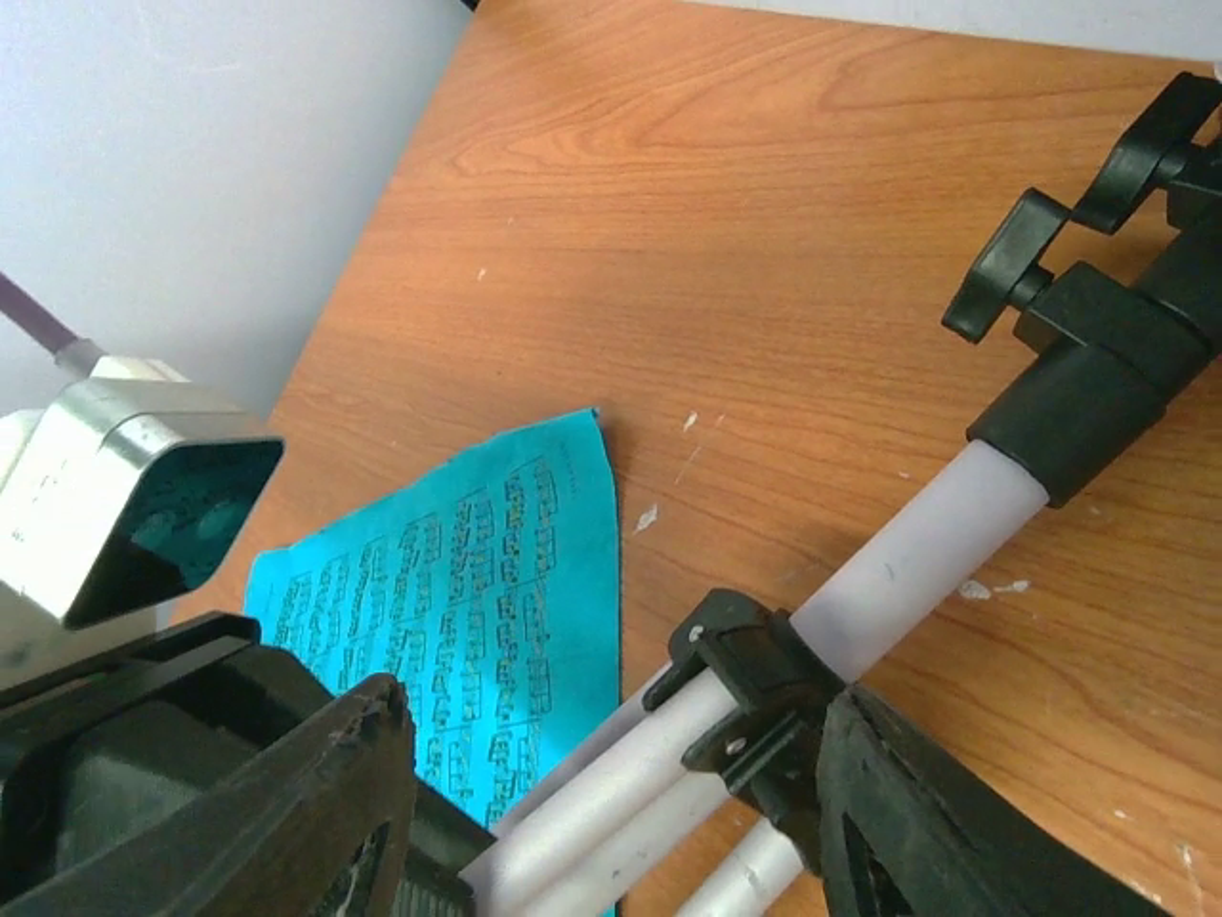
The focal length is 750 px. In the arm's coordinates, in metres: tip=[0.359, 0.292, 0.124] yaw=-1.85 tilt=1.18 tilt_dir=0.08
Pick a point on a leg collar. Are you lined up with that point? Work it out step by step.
Leg collar: pixel (755, 688)
Where the gripper would land if it went straight down: (951, 801)
Gap right in the picture ≈ -0.009 m
Gap up in the picture ≈ 0.014 m
Picture right, in the arm's axes = (cos(yaw), sin(yaw)) = (cos(-1.85), sin(-1.85)) = (-0.276, -0.961)
Picture up, in the arm's axes = (-sin(yaw), cos(yaw)) = (0.961, -0.276)
Move = gap right × picture right + gap up × picture up = -0.009 × (-0.276, -0.961) + 0.014 × (0.961, -0.276) = (0.016, 0.005) m
Goal = tip + move = (0.359, 0.292) + (0.016, 0.005) = (0.375, 0.297) m
Length of the move = √(0.016² + 0.005²) = 0.017 m
Lined up (within 0.02 m)? 0.017 < 0.02, so yes
